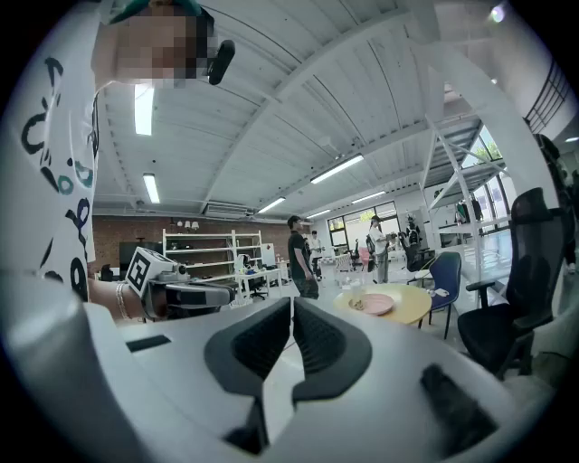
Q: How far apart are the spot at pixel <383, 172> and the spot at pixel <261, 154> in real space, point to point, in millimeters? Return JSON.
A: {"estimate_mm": 3522}
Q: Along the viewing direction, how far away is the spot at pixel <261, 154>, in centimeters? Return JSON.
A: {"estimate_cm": 236.4}
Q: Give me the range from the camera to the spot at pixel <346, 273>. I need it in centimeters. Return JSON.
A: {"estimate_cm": 469.7}
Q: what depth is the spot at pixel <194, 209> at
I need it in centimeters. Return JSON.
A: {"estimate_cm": 406.0}
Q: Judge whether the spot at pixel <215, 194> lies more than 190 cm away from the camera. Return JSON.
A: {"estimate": true}
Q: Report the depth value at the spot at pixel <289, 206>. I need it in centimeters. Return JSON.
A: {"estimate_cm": 537.3}
